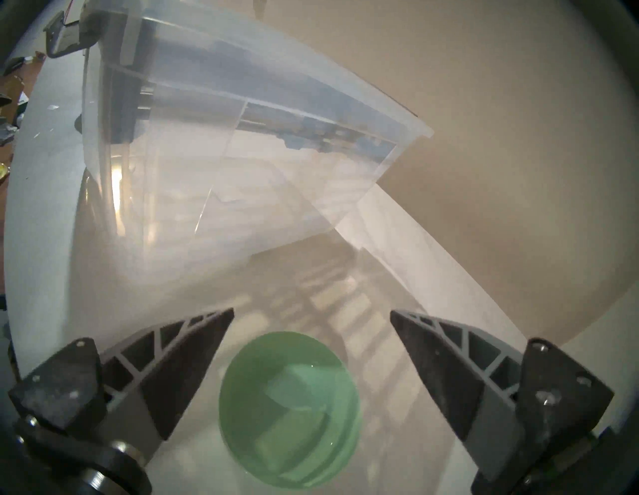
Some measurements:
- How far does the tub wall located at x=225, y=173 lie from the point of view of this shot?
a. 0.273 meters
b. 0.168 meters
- b. 0.168 meters
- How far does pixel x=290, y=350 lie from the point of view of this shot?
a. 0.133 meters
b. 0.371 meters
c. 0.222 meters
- c. 0.222 meters
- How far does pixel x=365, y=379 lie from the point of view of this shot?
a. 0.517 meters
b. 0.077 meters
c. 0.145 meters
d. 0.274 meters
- d. 0.274 meters
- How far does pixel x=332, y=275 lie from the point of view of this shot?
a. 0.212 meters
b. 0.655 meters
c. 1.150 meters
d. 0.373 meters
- d. 0.373 meters
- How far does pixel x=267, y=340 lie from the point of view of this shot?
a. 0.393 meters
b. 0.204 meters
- b. 0.204 meters
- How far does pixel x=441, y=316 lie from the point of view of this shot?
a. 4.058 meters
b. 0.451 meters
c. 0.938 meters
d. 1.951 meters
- b. 0.451 meters
